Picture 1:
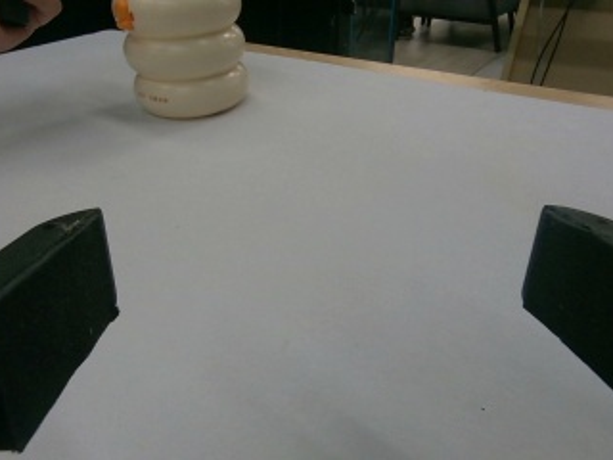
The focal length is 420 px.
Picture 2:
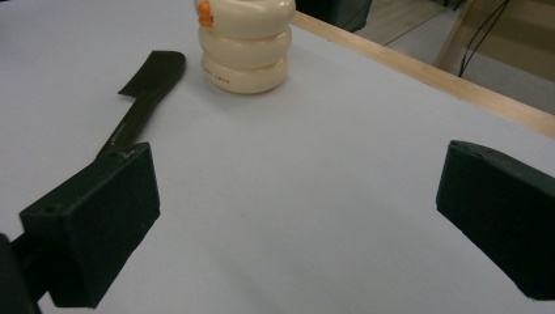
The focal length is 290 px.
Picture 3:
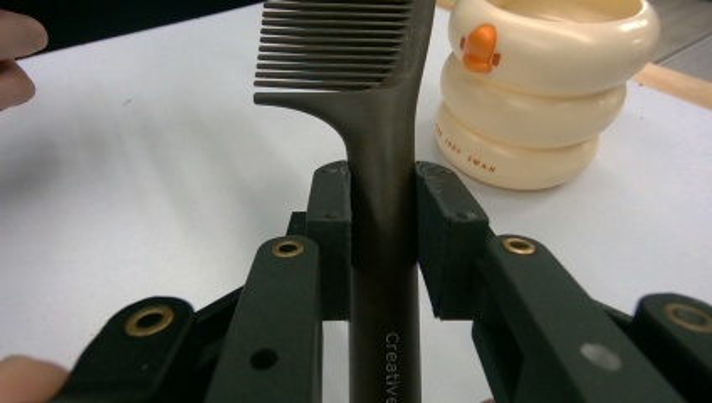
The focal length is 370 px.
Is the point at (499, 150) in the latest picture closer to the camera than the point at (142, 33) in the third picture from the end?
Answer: Yes.
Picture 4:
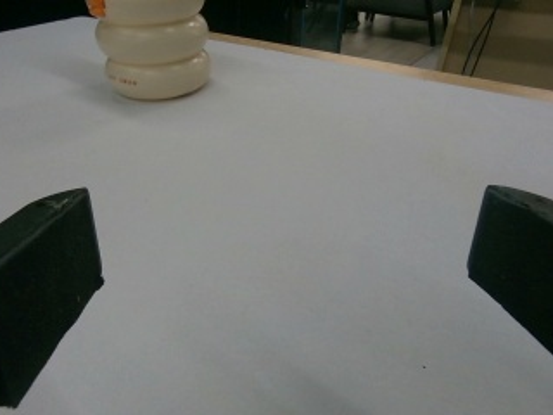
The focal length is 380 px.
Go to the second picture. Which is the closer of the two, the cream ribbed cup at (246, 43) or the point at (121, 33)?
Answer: cream ribbed cup at (246, 43)
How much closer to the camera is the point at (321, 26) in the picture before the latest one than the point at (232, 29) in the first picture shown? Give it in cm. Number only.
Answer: 24.9
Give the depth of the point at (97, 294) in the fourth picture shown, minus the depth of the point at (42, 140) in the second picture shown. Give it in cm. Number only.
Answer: -8.8
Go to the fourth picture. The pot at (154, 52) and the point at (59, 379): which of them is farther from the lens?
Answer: pot at (154, 52)
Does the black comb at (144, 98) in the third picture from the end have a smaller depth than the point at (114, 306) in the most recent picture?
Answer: No.
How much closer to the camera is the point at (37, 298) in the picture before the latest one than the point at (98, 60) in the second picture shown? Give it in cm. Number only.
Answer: 16.6
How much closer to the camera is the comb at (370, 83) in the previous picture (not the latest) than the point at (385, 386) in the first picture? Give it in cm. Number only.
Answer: 6.1
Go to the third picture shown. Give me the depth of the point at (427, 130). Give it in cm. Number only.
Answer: 27.6
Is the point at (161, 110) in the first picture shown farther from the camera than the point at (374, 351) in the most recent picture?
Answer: Yes.
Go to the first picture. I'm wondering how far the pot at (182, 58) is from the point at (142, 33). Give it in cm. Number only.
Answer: 3.4
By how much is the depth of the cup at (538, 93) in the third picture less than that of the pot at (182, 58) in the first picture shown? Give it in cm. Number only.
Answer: 14.1
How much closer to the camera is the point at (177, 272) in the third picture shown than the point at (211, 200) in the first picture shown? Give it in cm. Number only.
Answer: 6.0
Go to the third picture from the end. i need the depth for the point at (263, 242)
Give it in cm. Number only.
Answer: 20.8
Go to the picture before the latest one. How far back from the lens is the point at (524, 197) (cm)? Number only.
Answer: 22.6
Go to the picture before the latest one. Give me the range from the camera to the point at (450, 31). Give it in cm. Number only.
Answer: 19.7
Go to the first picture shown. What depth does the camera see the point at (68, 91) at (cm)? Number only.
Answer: 42.8
